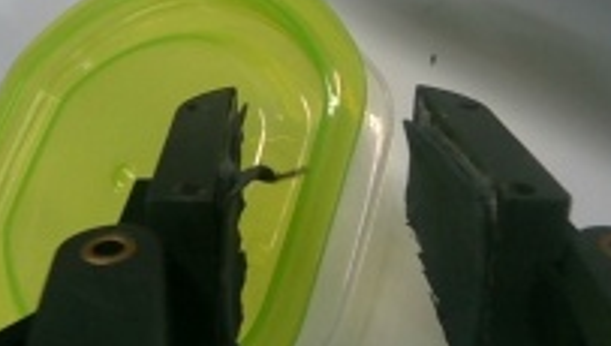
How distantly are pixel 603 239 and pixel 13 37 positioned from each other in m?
0.274

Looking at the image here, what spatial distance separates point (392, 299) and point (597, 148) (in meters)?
0.058

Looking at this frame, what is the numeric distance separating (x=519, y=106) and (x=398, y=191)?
0.036m

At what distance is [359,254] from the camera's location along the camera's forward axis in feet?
0.557

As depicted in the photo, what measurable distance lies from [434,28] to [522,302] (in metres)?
0.118

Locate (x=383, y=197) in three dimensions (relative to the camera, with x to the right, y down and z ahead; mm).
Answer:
(20, 6, 172)

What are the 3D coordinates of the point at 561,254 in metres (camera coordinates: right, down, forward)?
(0.028, 0.009, 0.076)

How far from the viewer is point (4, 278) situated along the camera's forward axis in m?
0.135

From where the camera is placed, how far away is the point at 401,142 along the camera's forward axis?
0.574 feet

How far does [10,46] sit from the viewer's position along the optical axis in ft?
0.923

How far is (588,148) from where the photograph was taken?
15.3 cm

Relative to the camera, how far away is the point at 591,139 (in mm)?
153

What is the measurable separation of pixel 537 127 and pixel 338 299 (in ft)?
0.210

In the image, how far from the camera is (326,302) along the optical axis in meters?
0.170

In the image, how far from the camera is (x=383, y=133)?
178 millimetres

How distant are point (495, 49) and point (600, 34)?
0.025 meters

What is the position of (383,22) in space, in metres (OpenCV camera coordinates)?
(0.023, -0.045, 0.191)

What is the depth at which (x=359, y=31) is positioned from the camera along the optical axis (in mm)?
194
